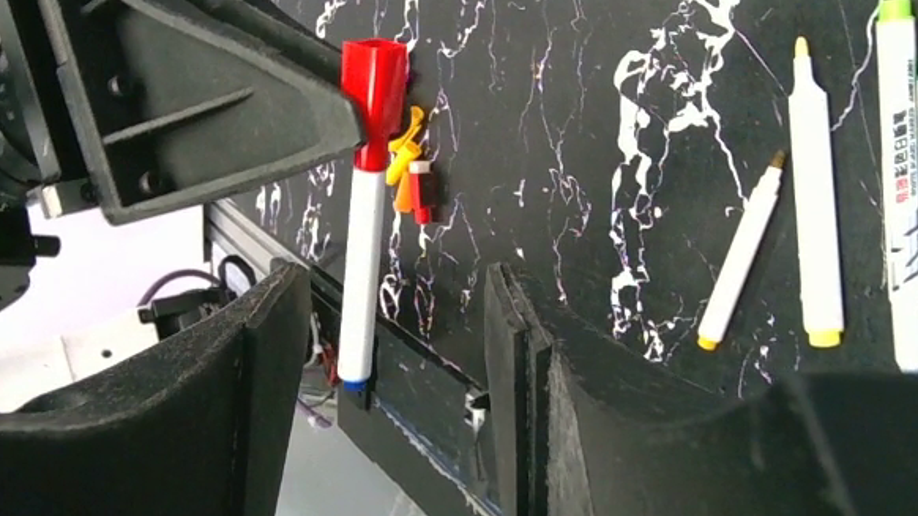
Relative to the camera, the red pen cap near column 374, row 74 sits at a depth of 0.17 m.
The horizontal offset in the image from the tool tip to the white pen near column 759, row 205 is 0.14 m right.
For the fingertips to be even with the white pen near column 759, row 205, the arm must advance 0.08 m.
